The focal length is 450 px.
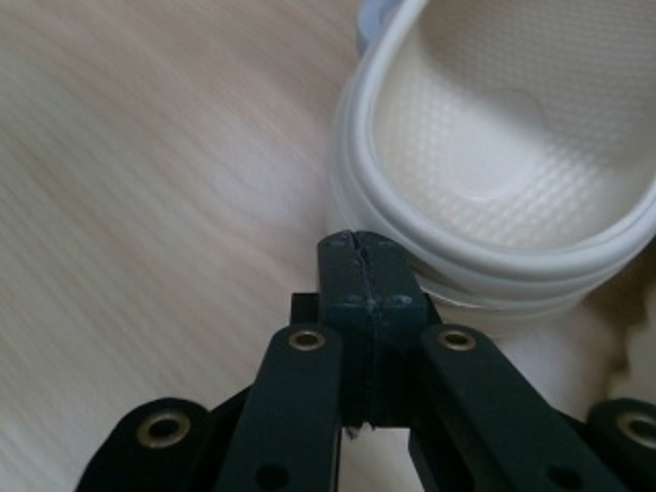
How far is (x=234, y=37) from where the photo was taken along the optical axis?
0.203 meters

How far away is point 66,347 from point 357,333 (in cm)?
12.0

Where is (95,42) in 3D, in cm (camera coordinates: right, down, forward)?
(-11.0, -9.6, 20.6)

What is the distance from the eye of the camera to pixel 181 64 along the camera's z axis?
0.198 metres

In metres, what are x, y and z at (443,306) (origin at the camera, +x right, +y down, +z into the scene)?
(0.029, 0.015, 0.114)

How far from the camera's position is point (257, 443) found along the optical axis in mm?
51

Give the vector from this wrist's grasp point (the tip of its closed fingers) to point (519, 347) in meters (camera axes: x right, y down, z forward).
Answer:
(0.055, 0.026, 0.031)

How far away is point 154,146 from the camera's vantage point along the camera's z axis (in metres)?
0.181

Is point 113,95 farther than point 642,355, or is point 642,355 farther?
point 113,95

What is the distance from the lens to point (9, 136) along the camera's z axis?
0.613 ft

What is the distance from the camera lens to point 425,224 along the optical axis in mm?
96

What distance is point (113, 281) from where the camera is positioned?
0.520 feet

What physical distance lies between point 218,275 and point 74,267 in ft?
0.179

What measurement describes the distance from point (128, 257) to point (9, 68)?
12.1 cm

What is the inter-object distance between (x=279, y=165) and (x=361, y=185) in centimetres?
7.8

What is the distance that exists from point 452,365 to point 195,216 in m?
0.125

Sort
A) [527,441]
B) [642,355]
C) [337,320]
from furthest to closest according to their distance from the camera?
[642,355] > [337,320] > [527,441]

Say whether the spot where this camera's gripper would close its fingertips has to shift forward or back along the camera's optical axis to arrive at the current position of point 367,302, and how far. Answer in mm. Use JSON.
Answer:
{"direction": "back", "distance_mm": 33}

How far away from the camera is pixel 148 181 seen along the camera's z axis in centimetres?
17.5

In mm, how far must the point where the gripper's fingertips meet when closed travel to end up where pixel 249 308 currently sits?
54

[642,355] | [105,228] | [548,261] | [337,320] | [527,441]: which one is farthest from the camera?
[105,228]

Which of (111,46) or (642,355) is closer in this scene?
(642,355)

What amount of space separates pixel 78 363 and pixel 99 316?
0.055 ft

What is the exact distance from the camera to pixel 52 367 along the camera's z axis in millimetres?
147

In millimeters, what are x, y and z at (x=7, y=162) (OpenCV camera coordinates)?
(-134, -35, 182)

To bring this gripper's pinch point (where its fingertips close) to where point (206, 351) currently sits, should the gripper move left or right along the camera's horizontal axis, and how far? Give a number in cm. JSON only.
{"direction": "left", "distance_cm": 4.7}

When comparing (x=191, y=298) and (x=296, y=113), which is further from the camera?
(x=296, y=113)
